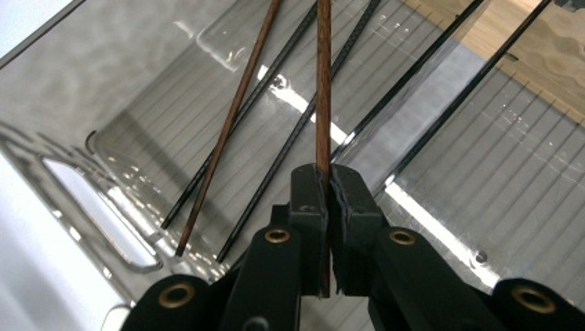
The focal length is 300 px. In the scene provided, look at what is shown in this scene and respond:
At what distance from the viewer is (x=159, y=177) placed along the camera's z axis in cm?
20.9

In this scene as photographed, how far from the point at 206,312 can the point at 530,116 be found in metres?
0.233

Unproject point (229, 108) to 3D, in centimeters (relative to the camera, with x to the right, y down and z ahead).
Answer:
(-4.5, -4.1, 21.5)

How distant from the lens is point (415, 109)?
0.672 ft

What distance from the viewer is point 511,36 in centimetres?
20.5

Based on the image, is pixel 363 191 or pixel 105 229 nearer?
pixel 363 191

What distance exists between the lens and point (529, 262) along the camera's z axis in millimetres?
178

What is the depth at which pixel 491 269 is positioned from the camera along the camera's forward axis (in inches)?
7.05

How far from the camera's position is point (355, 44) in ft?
0.717

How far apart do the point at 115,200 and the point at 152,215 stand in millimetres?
30

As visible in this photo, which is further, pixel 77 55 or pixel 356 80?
pixel 356 80

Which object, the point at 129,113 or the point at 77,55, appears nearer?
the point at 77,55

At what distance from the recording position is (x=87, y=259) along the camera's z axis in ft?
0.662

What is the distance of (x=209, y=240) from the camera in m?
0.198

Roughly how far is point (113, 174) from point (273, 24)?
16.1cm

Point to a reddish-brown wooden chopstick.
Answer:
(322,83)

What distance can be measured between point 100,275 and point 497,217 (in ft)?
0.850

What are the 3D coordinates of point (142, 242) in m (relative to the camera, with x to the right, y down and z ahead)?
(-0.101, 0.052, 0.201)
